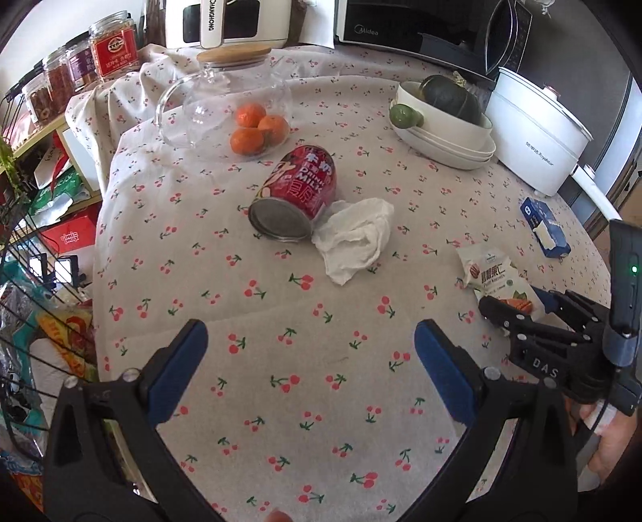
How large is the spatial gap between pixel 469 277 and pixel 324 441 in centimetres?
17.4

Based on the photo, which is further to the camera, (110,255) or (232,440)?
(110,255)

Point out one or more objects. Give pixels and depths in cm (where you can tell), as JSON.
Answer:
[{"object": "crumpled white tissue", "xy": [353, 237], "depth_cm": 18.1}, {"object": "glass teapot", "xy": [224, 105]}, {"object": "red milk can", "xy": [294, 193], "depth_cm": 16.7}]

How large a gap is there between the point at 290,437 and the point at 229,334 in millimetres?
79

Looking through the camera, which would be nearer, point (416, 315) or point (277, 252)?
point (416, 315)

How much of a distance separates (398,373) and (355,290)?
0.226ft

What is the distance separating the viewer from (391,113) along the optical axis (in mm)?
237

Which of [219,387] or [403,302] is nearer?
[219,387]

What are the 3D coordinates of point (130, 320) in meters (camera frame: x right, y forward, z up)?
(-0.138, 0.147, -0.052)

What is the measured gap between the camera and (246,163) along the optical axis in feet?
0.849

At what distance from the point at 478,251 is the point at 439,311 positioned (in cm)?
8.3

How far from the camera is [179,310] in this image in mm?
158

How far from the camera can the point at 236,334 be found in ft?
0.506

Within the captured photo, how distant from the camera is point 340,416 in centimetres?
12.8

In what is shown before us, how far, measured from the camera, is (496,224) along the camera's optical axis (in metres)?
0.231

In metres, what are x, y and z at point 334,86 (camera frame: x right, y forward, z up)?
(0.041, 0.342, 0.277)

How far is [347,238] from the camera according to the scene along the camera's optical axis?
18.2 centimetres

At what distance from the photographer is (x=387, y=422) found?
126mm
